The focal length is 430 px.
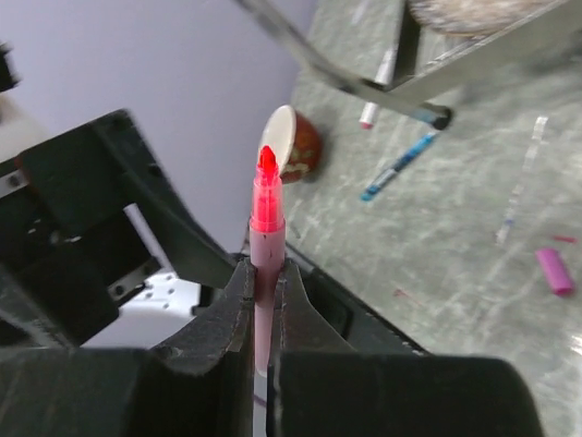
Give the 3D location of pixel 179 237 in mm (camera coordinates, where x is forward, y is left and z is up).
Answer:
(216, 57, -9)

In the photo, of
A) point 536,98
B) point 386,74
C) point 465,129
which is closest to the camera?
point 536,98

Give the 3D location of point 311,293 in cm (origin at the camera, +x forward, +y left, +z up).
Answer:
(56.3, -2.6, -9.8)

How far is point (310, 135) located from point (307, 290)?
0.701 feet

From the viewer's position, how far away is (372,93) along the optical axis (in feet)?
1.22

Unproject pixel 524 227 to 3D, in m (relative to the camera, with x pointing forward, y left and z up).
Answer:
(0.320, -0.174, -0.006)

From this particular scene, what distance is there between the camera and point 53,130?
26.37 inches

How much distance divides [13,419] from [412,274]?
1.351ft

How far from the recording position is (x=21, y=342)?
19.8cm

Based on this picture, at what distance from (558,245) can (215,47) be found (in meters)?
0.62

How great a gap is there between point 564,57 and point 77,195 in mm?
342

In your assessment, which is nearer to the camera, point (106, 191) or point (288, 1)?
point (106, 191)

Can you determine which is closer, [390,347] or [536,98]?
[536,98]

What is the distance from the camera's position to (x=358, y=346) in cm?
46.7

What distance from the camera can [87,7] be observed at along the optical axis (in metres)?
0.65

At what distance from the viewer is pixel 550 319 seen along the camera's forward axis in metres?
0.29

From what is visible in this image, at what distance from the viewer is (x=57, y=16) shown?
636 mm

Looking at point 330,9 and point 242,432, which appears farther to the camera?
point 330,9

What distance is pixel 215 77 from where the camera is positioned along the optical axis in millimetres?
740

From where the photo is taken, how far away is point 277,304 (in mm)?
104

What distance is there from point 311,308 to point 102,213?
16.8cm

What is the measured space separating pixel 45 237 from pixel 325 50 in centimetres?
56.6

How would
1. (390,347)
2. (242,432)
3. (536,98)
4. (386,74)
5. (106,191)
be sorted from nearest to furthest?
(242,432), (106,191), (536,98), (390,347), (386,74)
